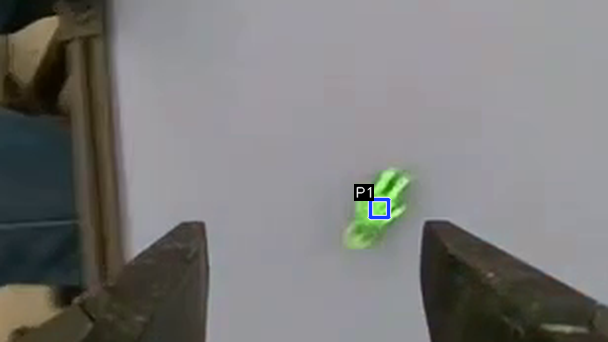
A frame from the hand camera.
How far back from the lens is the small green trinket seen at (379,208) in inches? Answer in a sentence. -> I'd say 10.3 inches.
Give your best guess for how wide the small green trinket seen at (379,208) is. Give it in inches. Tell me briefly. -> Close to 0.8 inches.
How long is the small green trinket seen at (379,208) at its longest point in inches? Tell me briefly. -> Maybe 1.3 inches.
